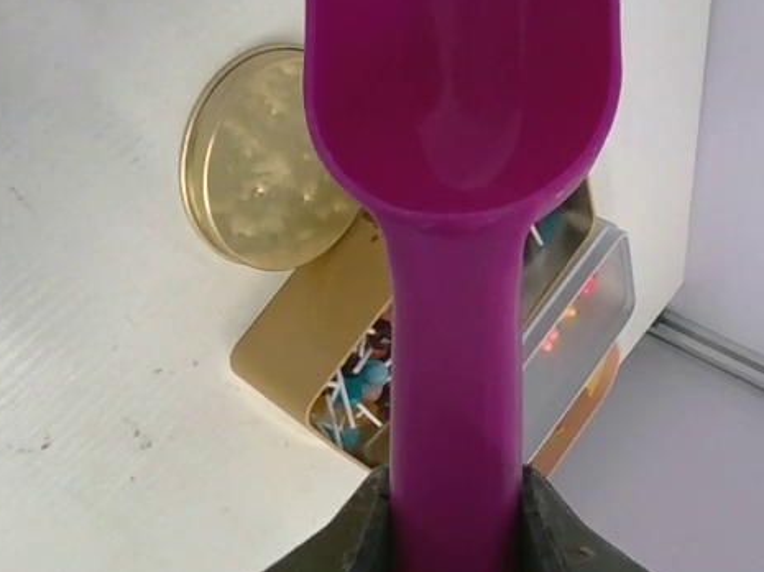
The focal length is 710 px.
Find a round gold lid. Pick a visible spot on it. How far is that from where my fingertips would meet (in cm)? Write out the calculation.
Where the fingertips would meet: at (457, 476), depth ~ 14.9 cm
Round gold lid: at (270, 211), depth ~ 26.9 cm
Forward = object depth - fingertip depth = 26.9 - 14.9 = 12.0 cm
Right of the fingertips ~ -7.2 cm
Down from the fingertips ~ -8.6 cm
Distance = sqrt(forward**2 + right**2 + down**2) = sqrt(12.0**2 + (-7.2)**2 + (-8.6)**2) = 16.4 cm
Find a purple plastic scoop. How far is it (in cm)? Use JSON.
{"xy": [464, 79], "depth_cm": 12.4}
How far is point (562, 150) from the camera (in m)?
0.122
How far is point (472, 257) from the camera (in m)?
0.119
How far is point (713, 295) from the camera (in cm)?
73.1
